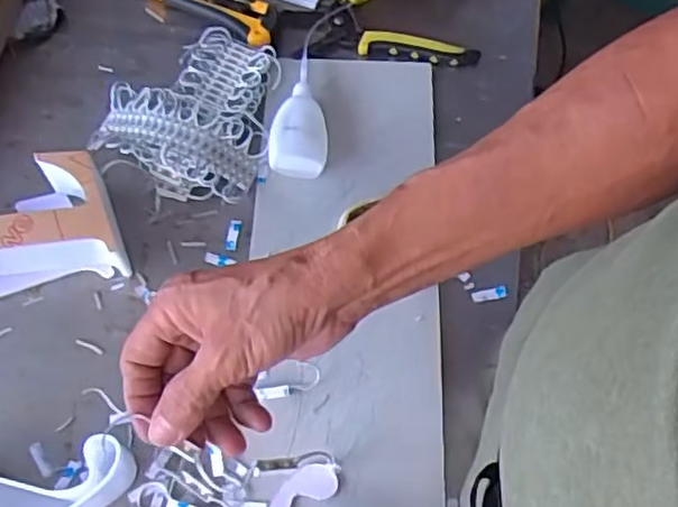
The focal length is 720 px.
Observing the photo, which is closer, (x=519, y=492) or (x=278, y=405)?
(x=519, y=492)

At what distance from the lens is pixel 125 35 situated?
2.069ft

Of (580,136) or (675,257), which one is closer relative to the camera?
(675,257)

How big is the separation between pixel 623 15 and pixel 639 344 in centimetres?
156.5

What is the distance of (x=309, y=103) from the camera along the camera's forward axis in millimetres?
563

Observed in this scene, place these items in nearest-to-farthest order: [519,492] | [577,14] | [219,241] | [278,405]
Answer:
[519,492], [278,405], [219,241], [577,14]

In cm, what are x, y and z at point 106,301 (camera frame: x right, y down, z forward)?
(-16.8, 3.4, 52.0)

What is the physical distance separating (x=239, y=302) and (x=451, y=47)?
36.2 cm

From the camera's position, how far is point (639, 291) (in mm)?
278

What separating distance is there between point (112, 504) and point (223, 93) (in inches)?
12.45

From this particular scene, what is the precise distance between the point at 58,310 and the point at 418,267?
11.28 inches

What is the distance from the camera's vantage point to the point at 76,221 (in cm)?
49.9

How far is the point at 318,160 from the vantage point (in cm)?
54.5

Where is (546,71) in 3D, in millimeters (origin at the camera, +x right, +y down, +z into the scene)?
(443, -390, 1542)

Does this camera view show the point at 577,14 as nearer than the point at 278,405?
No

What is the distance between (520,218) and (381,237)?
0.072m

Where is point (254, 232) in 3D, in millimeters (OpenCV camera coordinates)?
(-64, -16, 548)

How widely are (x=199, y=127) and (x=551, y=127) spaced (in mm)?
289

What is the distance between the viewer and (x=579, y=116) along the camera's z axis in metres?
0.350

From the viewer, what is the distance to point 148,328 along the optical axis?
0.376m

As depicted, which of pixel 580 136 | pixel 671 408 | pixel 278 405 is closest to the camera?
pixel 671 408

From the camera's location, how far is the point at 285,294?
349mm

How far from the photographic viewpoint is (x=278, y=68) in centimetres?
59.7
